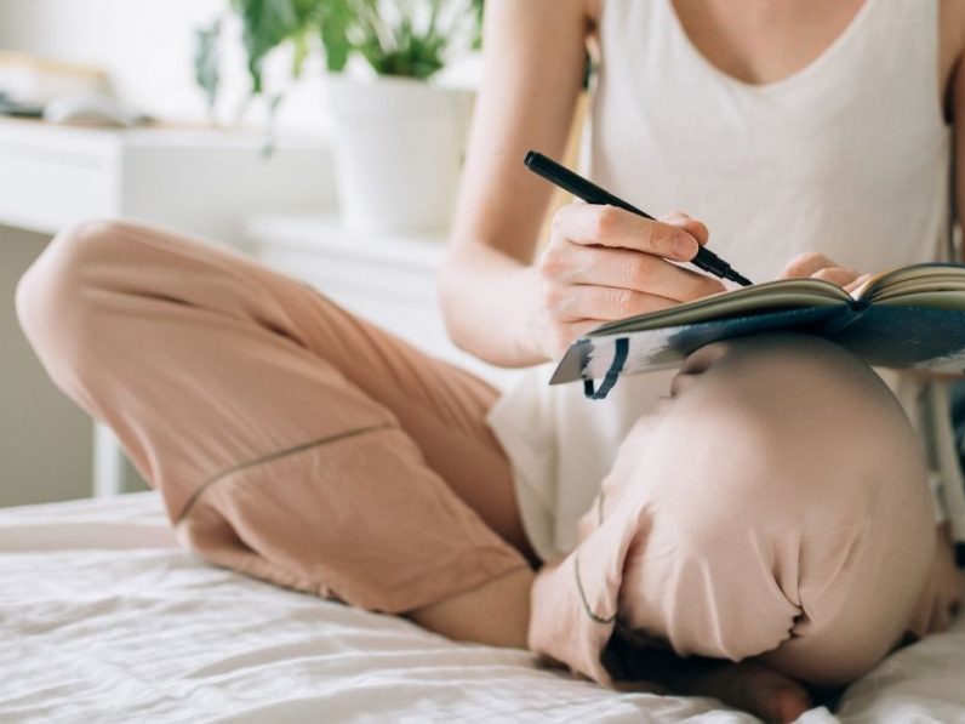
farther of the black pen and the white plant pot:
the white plant pot
the white plant pot - width:
0.157 metres
viewer distance to the dark blue notebook cover at (849, 330):
1.017 metres
est. distance the white plant pot at (398, 153) to the dark blue notebook cover at (849, 330):
1.061 metres
